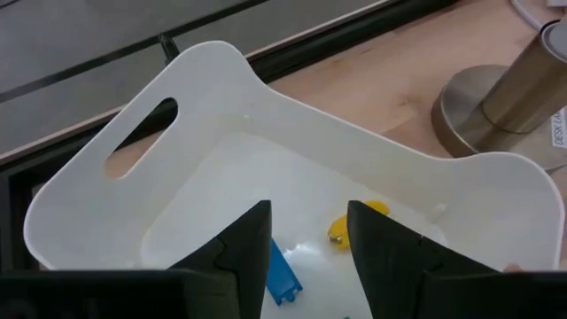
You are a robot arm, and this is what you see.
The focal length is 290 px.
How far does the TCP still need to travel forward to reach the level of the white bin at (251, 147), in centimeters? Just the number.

11.5

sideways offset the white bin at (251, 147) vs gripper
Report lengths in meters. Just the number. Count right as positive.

-0.037

